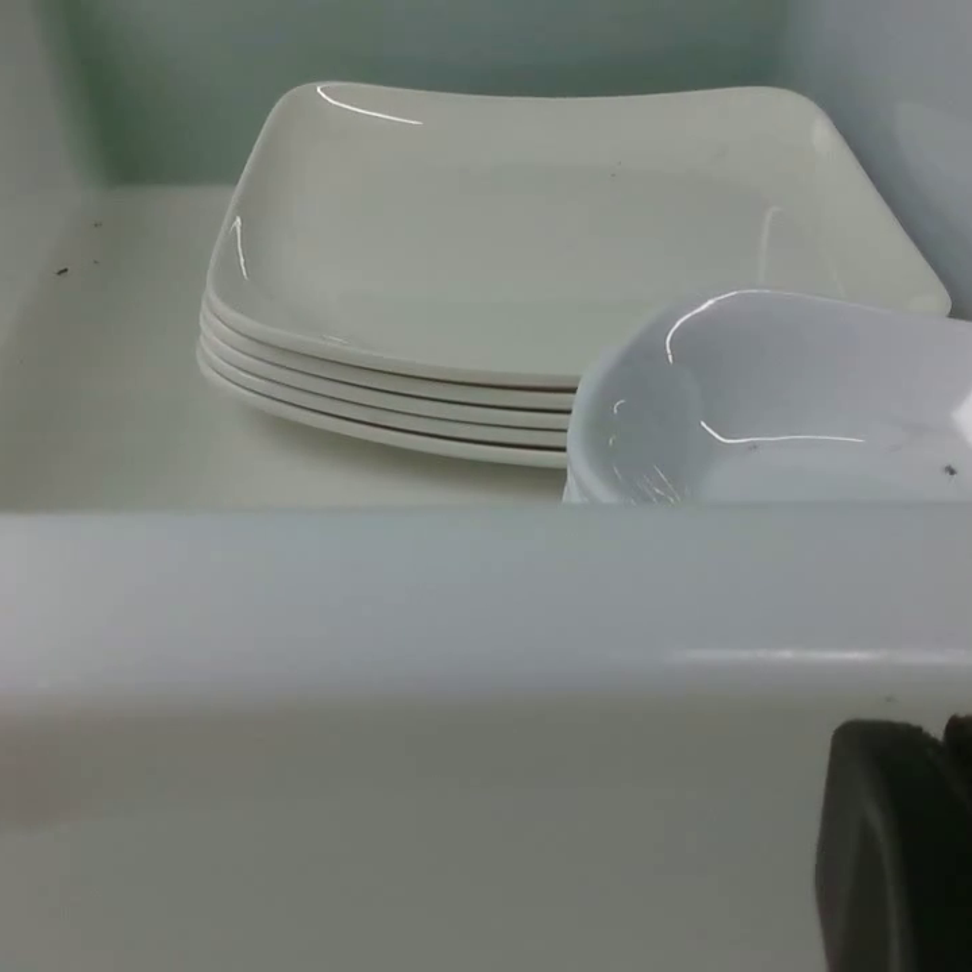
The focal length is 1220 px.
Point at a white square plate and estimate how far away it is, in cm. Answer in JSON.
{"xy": [529, 230], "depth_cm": 47.9}
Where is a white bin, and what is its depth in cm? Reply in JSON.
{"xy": [261, 596], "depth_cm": 12.9}
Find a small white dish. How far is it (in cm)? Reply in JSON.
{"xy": [880, 407], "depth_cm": 29.5}
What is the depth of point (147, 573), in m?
0.131
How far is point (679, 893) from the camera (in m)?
0.139
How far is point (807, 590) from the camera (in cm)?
12.9
